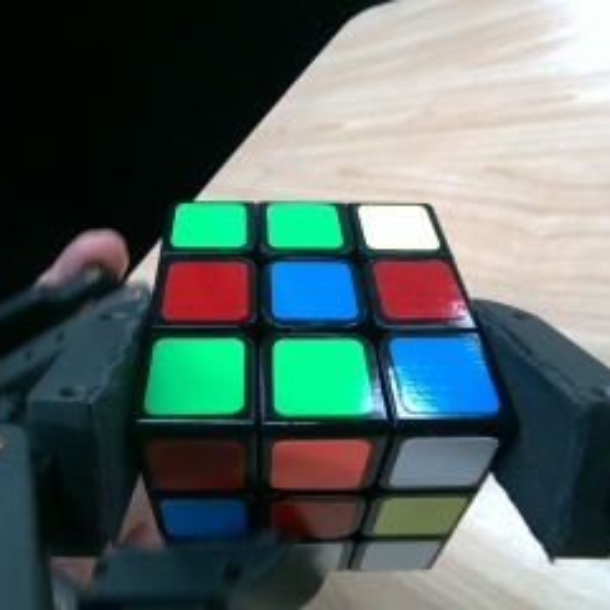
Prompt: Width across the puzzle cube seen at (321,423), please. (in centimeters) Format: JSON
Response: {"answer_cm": 5.2}

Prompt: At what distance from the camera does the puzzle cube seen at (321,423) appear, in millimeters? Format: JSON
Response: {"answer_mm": 76}

